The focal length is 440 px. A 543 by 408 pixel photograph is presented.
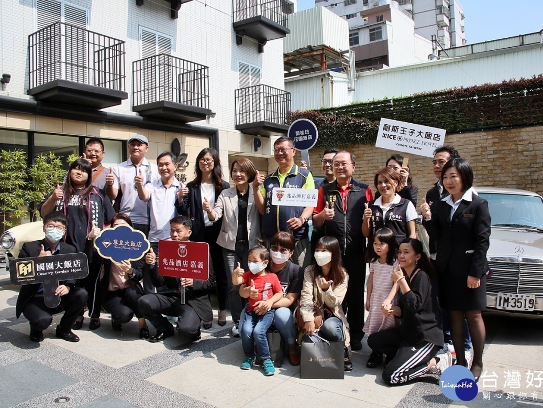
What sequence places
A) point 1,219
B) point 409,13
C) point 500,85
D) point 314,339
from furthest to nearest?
point 409,13
point 500,85
point 1,219
point 314,339

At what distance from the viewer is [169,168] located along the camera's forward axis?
16.5 feet

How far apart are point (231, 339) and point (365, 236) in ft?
5.75

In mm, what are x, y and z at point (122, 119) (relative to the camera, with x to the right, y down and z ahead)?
(-3992, -2274, 12049)

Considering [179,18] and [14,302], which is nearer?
[14,302]

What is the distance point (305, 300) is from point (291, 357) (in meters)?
0.53

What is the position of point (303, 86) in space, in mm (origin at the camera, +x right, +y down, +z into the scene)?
(1417, -5163, 19505)

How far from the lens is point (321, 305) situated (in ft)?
13.1

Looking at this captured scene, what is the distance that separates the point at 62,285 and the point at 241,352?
1892 mm

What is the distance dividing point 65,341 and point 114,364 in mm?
917

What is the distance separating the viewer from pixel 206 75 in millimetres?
14565

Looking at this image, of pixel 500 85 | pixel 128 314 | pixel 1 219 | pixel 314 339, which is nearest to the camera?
pixel 314 339

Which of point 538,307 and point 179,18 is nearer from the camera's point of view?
point 538,307

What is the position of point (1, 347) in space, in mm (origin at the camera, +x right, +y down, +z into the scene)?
(-2617, 1392, 4395)

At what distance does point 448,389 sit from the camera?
10.5 feet

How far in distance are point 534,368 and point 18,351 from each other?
15.5 ft

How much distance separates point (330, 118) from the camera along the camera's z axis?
54.6 feet

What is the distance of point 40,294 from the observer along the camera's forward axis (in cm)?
456

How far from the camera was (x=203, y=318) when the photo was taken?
4.66m

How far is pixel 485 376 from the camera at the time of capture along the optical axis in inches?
143

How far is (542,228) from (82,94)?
31.7ft

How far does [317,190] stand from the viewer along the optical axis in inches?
177

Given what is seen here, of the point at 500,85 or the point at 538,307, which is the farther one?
the point at 500,85
